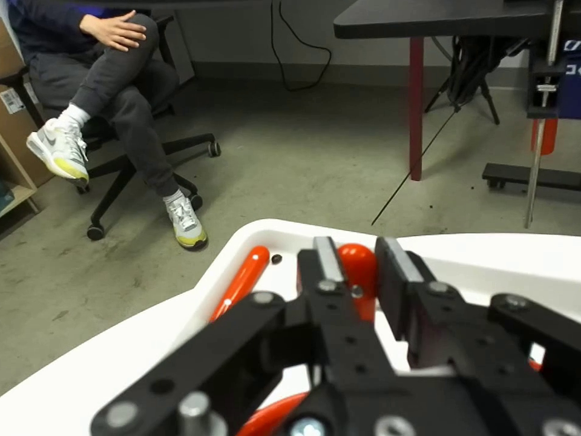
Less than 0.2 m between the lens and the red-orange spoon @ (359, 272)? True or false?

True.

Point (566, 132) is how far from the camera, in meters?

1.79

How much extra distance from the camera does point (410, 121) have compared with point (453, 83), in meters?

1.07

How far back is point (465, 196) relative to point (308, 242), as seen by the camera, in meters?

1.24

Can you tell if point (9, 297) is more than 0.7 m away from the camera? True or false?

True.

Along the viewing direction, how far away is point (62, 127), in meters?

1.28

